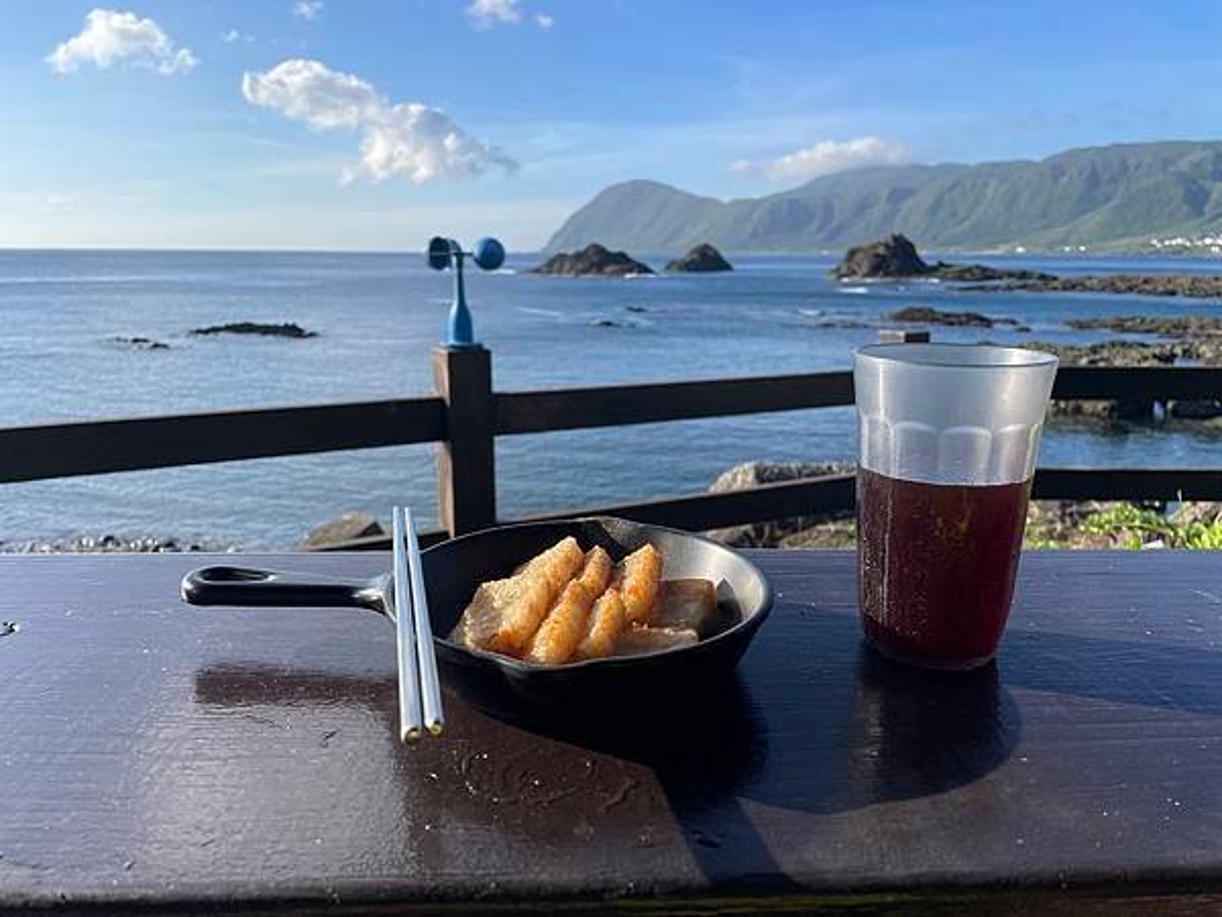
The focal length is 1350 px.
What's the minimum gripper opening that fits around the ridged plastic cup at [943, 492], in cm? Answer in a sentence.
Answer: The real width of the ridged plastic cup at [943, 492] is roughly 6.9 cm.
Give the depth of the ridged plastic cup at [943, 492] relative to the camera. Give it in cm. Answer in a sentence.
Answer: The camera sees the ridged plastic cup at [943, 492] at a depth of 55.2 cm.
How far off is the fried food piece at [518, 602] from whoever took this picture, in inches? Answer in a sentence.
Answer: Measured from the camera, the fried food piece at [518, 602] is 20.9 in away.
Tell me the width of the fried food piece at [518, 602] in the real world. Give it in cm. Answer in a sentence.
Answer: The estimated width of the fried food piece at [518, 602] is 2.5 cm.
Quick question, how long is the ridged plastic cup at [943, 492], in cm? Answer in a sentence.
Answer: The longest measurement of the ridged plastic cup at [943, 492] is around 13.4 cm.
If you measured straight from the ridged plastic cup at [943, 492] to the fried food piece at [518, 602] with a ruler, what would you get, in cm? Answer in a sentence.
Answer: In the real scene, the ridged plastic cup at [943, 492] and the fried food piece at [518, 602] are separated by 17.9 cm, point to point.
